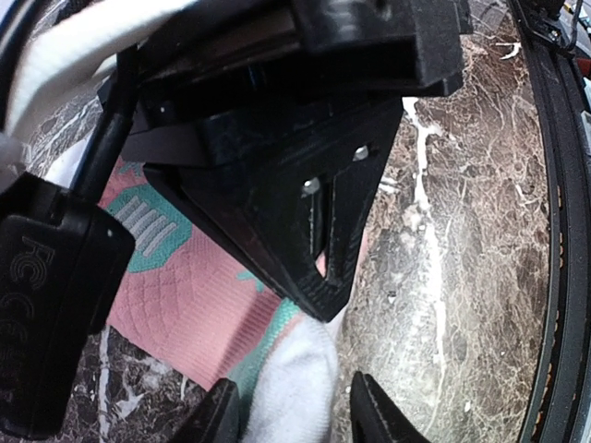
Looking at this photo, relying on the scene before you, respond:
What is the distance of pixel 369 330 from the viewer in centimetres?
14.0

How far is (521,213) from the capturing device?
0.159 meters

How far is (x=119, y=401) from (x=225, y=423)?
101mm

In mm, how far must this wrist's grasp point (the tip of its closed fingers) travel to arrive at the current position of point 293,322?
22

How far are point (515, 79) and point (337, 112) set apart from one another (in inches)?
9.73

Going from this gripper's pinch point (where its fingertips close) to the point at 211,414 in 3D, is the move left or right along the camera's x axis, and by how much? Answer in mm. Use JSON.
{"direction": "left", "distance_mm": 20}

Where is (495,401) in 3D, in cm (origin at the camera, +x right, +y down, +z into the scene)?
(10.8, 9.2, 12.2)

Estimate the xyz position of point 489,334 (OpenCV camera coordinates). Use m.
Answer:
(0.105, 0.058, 0.135)

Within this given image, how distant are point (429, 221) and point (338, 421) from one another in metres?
0.111

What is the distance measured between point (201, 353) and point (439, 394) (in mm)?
114

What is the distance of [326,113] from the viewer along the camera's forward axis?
65 millimetres

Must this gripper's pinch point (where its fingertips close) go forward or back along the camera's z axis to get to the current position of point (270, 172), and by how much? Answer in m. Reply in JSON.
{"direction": "back", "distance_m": 0.031}

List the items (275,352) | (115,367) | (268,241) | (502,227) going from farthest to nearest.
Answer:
(502,227)
(115,367)
(275,352)
(268,241)

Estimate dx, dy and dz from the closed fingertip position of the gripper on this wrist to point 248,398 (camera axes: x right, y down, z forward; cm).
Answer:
(-1.5, 0.5, 0.1)

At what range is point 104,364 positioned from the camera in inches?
5.30

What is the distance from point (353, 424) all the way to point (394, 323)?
0.218 feet

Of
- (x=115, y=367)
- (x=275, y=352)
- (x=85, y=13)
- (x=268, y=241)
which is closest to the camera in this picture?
(x=85, y=13)

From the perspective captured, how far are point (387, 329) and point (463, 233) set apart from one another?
6.8 centimetres

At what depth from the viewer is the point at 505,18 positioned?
24.1 centimetres

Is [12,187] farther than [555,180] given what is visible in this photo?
No

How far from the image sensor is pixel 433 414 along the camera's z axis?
0.123 metres

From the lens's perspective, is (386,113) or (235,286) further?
(235,286)

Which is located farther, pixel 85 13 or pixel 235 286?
pixel 235 286

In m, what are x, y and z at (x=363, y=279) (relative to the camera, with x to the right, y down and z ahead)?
(0.036, 0.027, 0.149)

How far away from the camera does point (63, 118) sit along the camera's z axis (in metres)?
0.196

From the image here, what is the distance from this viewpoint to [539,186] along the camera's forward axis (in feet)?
0.543

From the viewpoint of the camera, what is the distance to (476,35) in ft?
0.732
